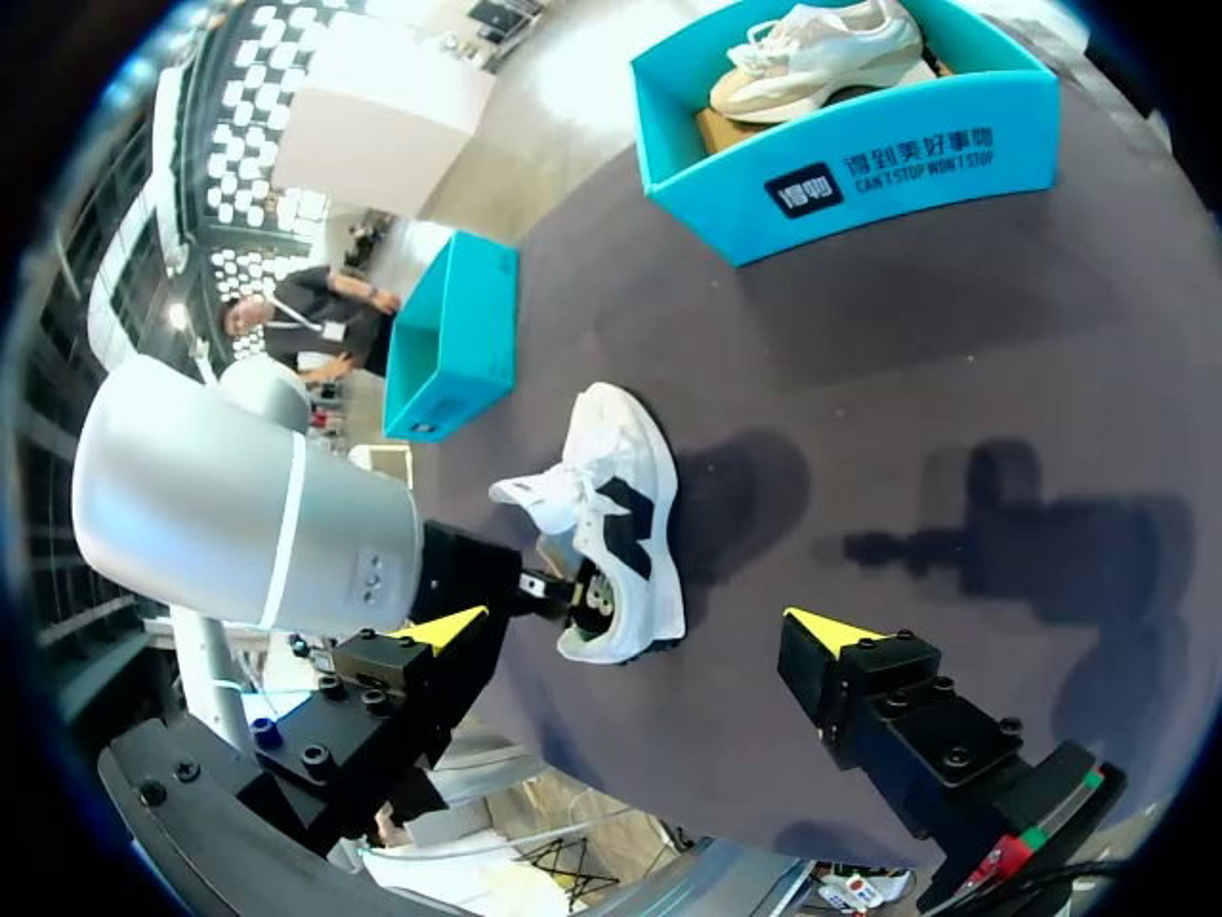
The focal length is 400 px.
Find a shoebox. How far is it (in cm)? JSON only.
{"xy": [451, 339], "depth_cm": 54.6}
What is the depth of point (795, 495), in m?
0.325
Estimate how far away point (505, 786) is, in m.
1.325
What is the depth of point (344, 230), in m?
4.671
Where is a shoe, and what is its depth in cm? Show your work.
Pixel: (613, 486)
Edges: (565, 439), (654, 642)
Size in the image = sqrt((654 - 565)**2 + (642 - 439)**2) = 222 px
Actual size ~ 22.5 cm
Depth = focal length * actual size / size in the image = 400 * 22.5 / 222 = 40.5 cm
